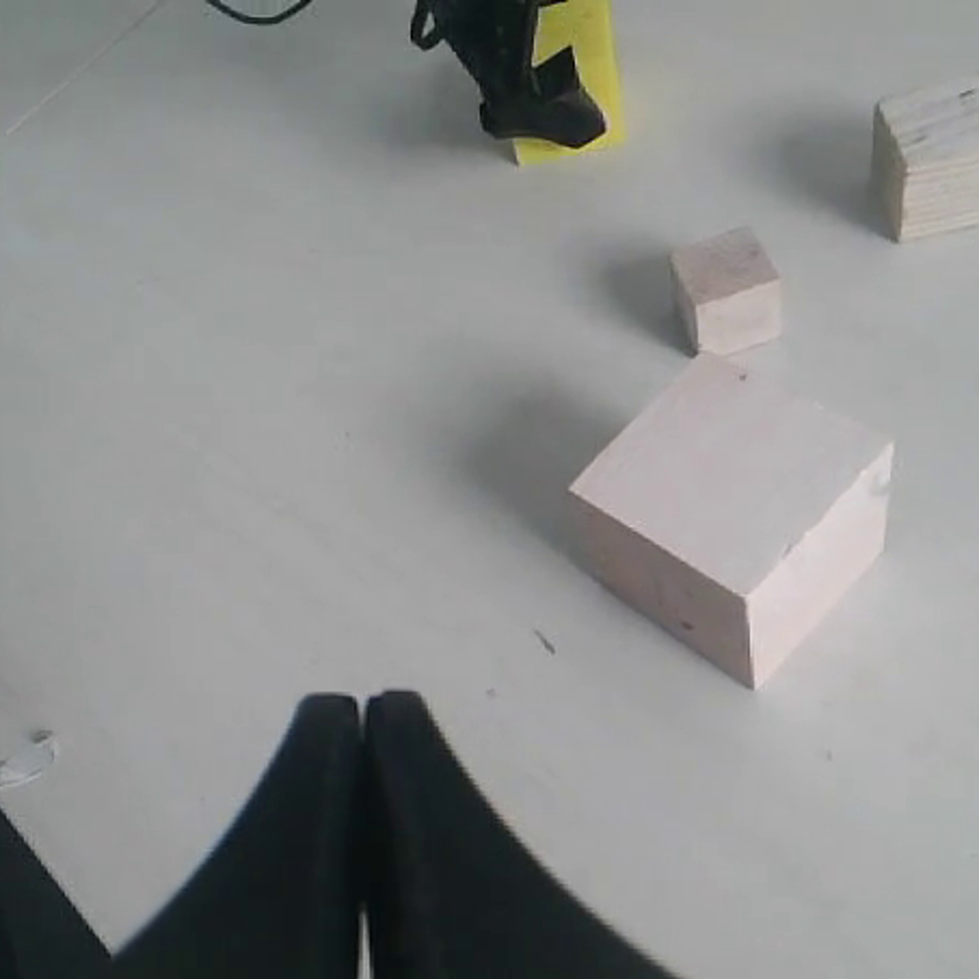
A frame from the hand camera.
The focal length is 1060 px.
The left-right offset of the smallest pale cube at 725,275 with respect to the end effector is 17.4 cm right.
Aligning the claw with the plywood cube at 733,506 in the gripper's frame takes 13.7 cm right and 6.8 cm down.
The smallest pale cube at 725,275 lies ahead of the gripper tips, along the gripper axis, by 38.7 cm.
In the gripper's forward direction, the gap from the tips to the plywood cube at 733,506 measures 24.7 cm.
